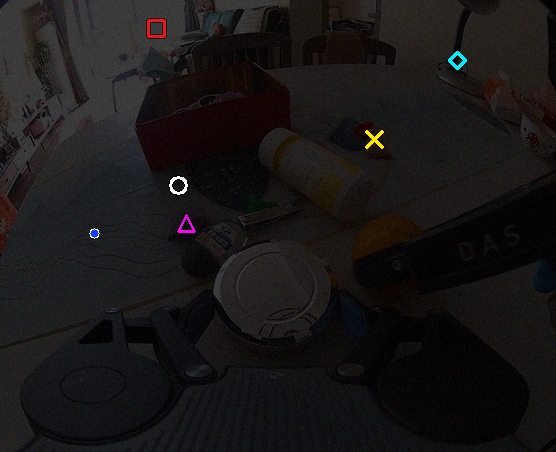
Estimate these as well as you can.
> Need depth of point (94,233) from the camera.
9 in
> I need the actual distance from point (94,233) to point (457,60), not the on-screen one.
39 in
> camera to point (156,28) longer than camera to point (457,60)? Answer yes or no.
Yes
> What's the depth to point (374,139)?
11 in
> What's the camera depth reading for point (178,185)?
10 in
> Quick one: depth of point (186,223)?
8 in
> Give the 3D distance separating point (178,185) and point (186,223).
3 in
